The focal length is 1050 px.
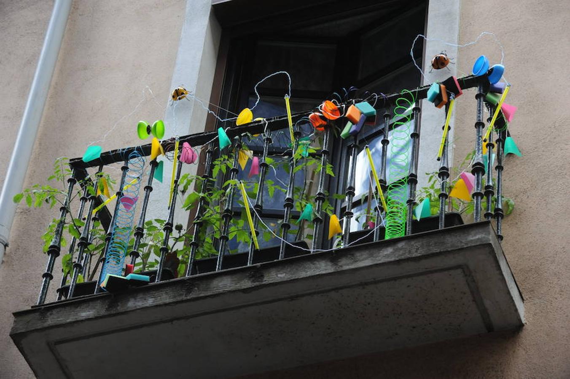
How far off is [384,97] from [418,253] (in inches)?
47.6

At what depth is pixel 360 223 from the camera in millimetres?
6840

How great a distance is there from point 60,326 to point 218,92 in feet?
8.53

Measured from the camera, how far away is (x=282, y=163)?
6.61m

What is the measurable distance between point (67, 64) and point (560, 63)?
3.82 meters

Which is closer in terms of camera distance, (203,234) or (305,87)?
(203,234)

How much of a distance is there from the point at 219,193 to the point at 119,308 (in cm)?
106

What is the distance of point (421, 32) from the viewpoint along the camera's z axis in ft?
24.9

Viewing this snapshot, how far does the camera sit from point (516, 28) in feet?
22.4

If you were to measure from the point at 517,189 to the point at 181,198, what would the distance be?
7.40ft

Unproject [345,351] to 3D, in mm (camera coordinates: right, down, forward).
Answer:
(334, 894, 5773)

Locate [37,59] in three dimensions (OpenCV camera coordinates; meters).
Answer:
(-1.95, -1.02, 8.24)

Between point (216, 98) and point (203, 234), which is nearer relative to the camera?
point (203, 234)

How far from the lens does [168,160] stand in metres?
7.26

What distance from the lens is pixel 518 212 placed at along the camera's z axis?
599 cm

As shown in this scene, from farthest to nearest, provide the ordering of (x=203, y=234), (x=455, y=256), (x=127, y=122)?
(x=127, y=122), (x=203, y=234), (x=455, y=256)

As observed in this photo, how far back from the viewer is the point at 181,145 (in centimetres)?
645

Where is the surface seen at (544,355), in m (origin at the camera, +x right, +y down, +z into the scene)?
(1.34, 0.86, 5.41)

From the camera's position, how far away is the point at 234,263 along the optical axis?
19.2ft

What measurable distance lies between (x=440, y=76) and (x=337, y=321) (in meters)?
2.03

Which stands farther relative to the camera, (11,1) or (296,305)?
(11,1)

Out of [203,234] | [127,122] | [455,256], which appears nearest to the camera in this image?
[455,256]

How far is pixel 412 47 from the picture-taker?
746 cm
